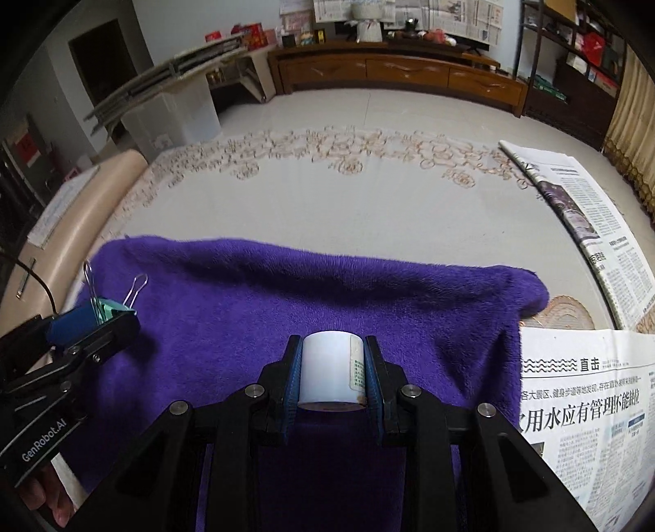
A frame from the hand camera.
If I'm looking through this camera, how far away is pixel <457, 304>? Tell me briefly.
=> The depth is 4.8 in.
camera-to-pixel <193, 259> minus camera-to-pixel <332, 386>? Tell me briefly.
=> The gap is 2.2 in.
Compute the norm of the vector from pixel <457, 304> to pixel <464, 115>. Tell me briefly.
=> About 63.3 in, straight-line.
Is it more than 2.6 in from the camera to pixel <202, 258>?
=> Yes.
